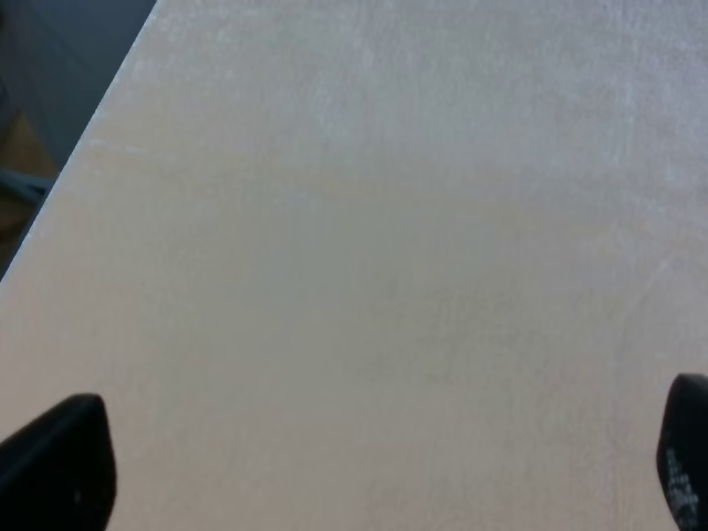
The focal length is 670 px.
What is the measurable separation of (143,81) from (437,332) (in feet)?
0.956

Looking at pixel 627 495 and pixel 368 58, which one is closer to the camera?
pixel 627 495

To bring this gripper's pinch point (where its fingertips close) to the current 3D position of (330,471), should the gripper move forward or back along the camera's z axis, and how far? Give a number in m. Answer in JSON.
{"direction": "forward", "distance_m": 0.201}

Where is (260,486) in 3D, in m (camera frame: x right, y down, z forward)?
(-0.047, 0.103, 0.321)

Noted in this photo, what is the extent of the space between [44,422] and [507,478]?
10.21 inches

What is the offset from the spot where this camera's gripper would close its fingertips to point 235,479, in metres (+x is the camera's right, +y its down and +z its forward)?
(-0.063, 0.070, 0.199)

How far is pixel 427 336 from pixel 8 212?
1231 mm

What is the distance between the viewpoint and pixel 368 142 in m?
0.465

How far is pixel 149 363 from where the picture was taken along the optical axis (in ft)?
1.188

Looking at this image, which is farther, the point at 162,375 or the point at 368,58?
the point at 368,58

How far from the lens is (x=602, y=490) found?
0.321m

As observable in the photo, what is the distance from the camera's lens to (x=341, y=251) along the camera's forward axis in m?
0.409

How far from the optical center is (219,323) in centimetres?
37.8

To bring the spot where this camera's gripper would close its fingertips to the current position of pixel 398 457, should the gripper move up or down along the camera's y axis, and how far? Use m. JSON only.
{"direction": "down", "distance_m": 0.062}

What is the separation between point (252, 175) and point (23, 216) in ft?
3.530

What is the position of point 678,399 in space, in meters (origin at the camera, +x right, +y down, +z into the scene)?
(0.055, 0.023, 0.118)

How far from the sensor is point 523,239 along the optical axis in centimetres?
41.4

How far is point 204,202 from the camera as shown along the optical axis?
43.0cm

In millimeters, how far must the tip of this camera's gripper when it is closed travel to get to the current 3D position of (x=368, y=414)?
225

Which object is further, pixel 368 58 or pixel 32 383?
pixel 368 58

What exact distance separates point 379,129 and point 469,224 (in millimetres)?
101

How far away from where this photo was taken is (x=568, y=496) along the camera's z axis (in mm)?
319

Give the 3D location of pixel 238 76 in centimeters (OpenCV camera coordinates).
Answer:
(-9.1, -14.3, 50.1)

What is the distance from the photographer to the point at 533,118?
47.6 cm

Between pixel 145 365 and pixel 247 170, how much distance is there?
0.150 metres
